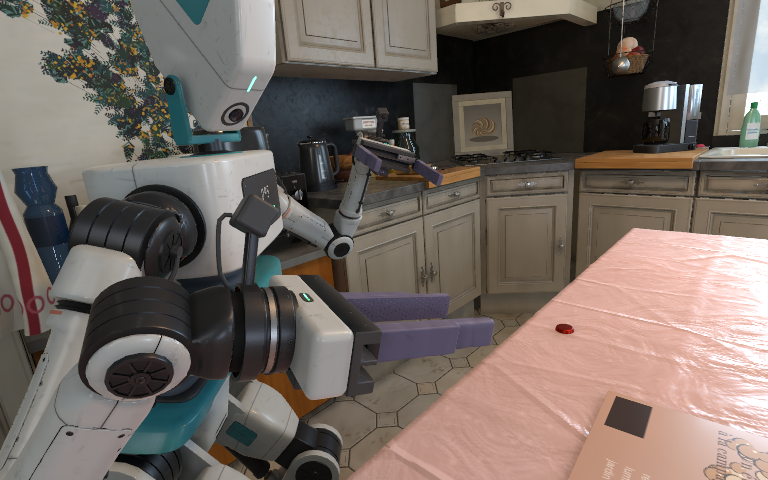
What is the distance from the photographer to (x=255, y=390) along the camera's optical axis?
0.963m

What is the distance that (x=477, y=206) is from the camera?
226.3cm

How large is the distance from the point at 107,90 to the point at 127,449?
1.316m

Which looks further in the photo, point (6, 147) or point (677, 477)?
point (6, 147)

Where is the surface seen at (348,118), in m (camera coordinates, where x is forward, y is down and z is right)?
(2.087, -0.623, -0.182)

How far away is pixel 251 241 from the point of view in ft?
0.940

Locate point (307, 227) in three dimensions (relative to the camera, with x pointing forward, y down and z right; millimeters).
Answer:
(1054, -32, -198)

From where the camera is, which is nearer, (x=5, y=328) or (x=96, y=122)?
(x=5, y=328)

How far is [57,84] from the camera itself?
1.347 metres

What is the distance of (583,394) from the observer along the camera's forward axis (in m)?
0.562

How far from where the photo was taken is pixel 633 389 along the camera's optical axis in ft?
1.852

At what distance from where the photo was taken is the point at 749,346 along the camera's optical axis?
0.643 m

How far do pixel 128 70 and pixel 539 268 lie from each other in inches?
85.26

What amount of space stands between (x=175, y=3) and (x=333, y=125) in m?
1.650

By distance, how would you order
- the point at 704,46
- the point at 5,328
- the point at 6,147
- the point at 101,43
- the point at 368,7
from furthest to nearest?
1. the point at 704,46
2. the point at 368,7
3. the point at 101,43
4. the point at 6,147
5. the point at 5,328

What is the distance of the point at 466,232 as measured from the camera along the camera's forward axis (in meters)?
2.216

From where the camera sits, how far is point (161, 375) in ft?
0.801

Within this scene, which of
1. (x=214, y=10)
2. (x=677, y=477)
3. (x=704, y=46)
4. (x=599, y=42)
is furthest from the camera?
(x=599, y=42)

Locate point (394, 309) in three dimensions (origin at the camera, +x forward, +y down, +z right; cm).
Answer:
(38.7, 6.6, 1.0)

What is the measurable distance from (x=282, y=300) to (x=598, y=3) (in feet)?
9.674

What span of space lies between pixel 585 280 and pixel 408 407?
105.1 centimetres

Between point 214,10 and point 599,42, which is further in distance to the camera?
point 599,42

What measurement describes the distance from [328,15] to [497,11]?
994mm
